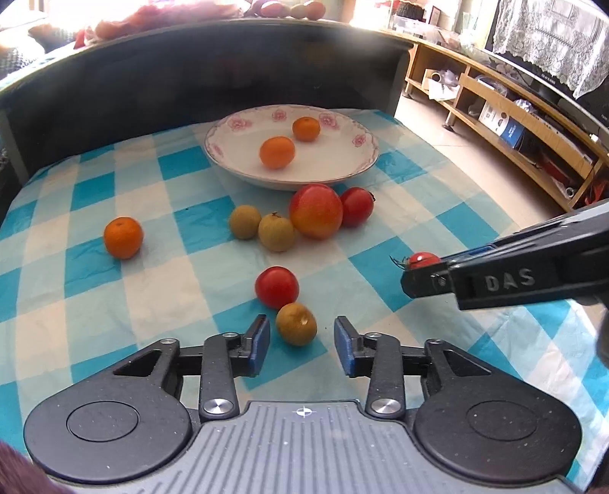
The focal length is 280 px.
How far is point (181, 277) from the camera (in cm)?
19.3
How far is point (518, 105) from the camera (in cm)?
75.3
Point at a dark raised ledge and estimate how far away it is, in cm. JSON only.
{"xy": [190, 68], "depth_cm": 27.8}
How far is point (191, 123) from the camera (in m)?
0.34
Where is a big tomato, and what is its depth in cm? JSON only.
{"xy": [316, 211], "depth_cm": 20.7}
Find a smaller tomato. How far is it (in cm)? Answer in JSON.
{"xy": [357, 207], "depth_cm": 23.1}
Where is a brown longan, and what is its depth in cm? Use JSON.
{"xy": [296, 324], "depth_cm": 15.8}
